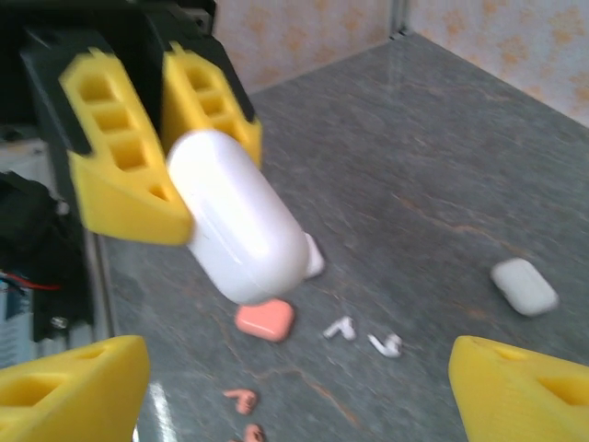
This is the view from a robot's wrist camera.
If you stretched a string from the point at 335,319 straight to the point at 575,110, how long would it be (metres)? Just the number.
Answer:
0.508
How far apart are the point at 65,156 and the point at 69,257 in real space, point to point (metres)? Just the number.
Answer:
0.411
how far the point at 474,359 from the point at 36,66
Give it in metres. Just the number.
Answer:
0.143
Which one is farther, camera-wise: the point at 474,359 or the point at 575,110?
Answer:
point at 575,110
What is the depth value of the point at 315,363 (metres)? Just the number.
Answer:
0.367
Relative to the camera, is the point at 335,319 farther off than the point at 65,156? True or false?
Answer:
True.
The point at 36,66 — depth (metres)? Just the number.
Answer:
0.105
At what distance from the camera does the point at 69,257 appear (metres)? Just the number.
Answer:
0.449
